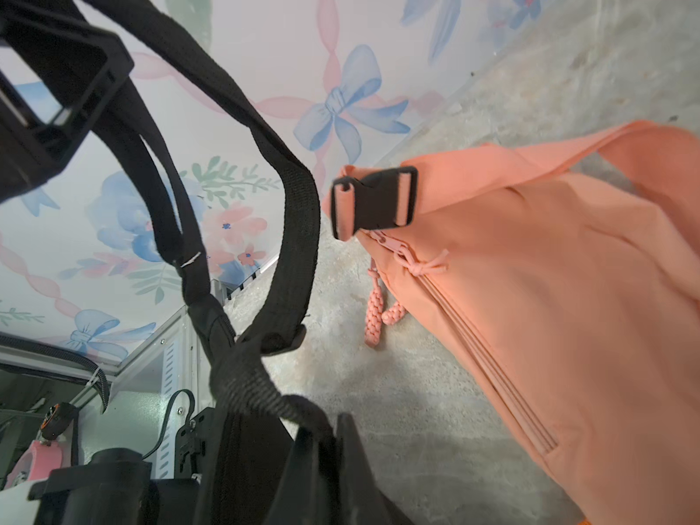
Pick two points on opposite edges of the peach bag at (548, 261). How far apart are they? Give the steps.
True span: about 21.3 cm
Opposite edges: (548, 143), (548, 474)
Span in pixels = 474 - 143 = 331 px
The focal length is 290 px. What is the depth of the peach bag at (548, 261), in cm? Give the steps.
Depth = focal length * true span / span in pixels = 290 * 21.3 / 331 = 18.7 cm
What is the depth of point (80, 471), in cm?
23.3
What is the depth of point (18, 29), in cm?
12.1
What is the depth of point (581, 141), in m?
0.22
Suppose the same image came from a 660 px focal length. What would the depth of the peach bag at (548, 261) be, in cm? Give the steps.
Depth = focal length * true span / span in pixels = 660 * 21.3 / 331 = 42.5 cm
